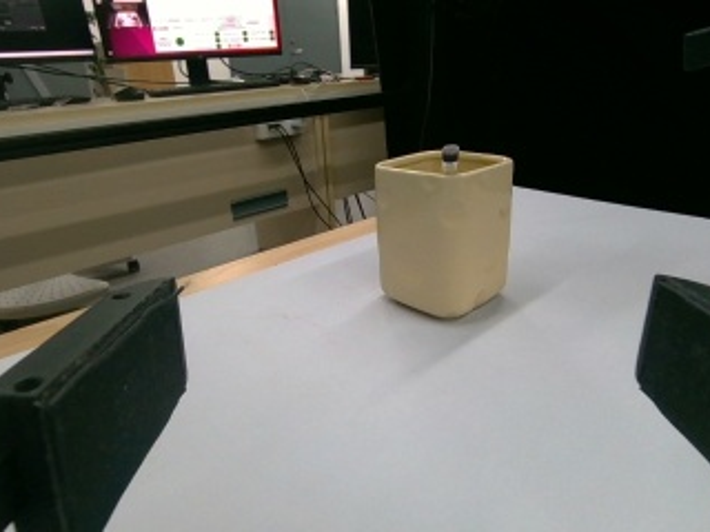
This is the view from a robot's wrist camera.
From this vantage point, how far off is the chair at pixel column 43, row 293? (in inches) I'd say 66.2 in.
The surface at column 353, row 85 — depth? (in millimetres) Looks like 1513 mm.
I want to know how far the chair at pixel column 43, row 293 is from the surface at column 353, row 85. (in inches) Around 50.6 in, point to point.
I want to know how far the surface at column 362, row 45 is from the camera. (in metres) Around 2.178 m.
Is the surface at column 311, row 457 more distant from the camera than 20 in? no
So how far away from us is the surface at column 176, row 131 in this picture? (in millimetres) 1074 mm.
